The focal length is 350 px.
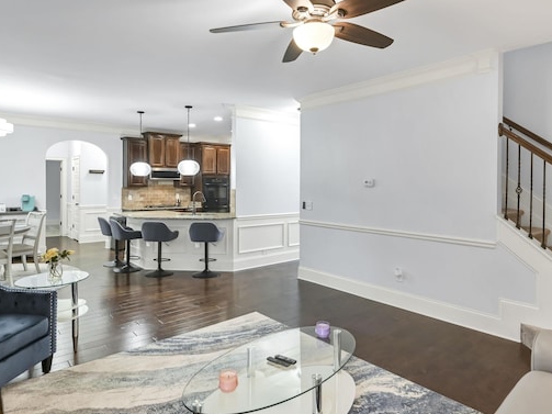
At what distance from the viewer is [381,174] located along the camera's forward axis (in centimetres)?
441

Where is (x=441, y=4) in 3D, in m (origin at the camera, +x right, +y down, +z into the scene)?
(1.19, -1.45, 2.57)

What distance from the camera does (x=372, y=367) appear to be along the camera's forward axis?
2.81m

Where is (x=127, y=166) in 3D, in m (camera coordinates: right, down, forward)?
(-3.30, -0.91, 7.82)

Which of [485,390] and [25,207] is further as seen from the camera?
[25,207]

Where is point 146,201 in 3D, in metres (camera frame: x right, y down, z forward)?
(-3.12, -0.13, 8.46)

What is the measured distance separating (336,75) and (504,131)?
187cm

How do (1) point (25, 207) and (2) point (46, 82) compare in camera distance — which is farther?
(1) point (25, 207)

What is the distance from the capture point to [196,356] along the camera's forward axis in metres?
2.98

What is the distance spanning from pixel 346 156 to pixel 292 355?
310 cm

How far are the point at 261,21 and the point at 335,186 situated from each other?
2.62 m

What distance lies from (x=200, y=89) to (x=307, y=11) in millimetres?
2977

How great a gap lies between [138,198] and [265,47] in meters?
6.02

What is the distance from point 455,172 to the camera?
374 cm

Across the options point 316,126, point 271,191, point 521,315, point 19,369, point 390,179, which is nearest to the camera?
point 19,369

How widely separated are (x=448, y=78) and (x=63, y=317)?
4.57 meters

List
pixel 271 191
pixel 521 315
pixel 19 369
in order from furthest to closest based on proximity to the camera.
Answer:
pixel 271 191 → pixel 521 315 → pixel 19 369

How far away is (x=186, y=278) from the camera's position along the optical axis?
218 inches

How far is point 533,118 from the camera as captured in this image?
4.10m

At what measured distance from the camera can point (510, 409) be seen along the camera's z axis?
1.61 metres

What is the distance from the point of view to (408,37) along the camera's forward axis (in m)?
3.16

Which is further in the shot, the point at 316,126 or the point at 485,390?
the point at 316,126

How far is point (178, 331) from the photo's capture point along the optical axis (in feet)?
11.6
